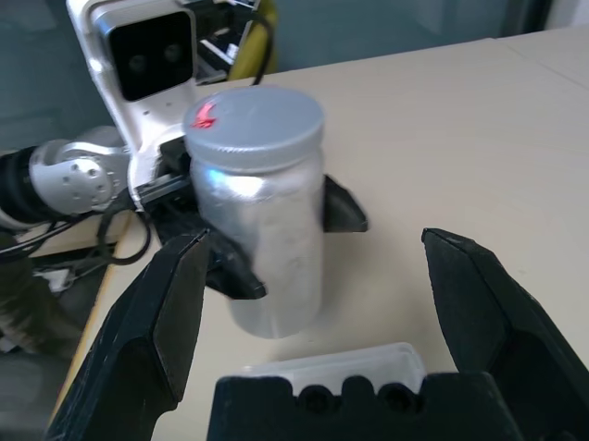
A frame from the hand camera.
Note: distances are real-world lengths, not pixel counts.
The point at (56, 163) lies at a distance from the point at (128, 429) of about 22.9 centimeters.
Comparing the point at (128, 429) and the point at (545, 268), the more distant object is the point at (545, 268).
The nearer to the camera, of the point at (233, 128) and the point at (394, 316), is the point at (233, 128).
Between the point at (233, 128) and the point at (270, 94), the distance is 3.0 centimeters.
The point at (56, 163) and the point at (270, 94) differ in depth, and the closer of them is the point at (270, 94).
In this image, the depth of the point at (382, 360) is roughly 22.4 centimeters.
The Euclidean distance from the point at (394, 316) to the point at (545, 268) measures 12.1 centimeters.
